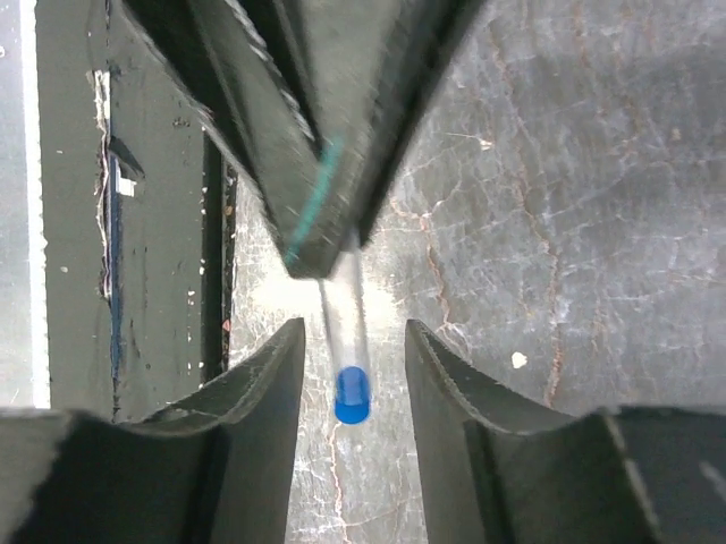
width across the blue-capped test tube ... 12 mm.
